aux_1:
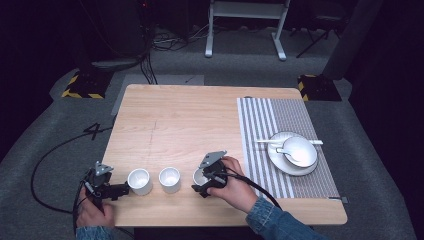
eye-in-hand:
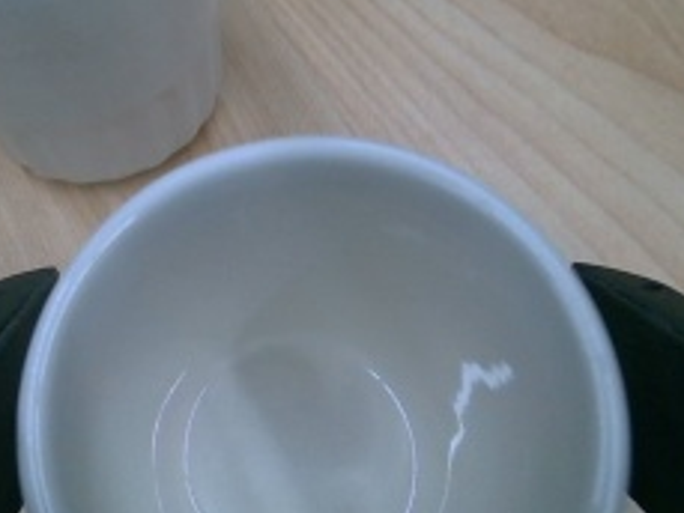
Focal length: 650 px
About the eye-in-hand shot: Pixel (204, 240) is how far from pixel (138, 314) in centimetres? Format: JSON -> {"value_cm": 1.3}
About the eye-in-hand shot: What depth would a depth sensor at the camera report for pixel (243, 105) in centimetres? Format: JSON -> {"value_cm": 16.3}
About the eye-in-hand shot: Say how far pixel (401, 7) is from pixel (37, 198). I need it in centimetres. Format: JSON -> {"value_cm": 10.8}
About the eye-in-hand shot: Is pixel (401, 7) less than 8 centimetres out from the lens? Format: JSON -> {"value": false}
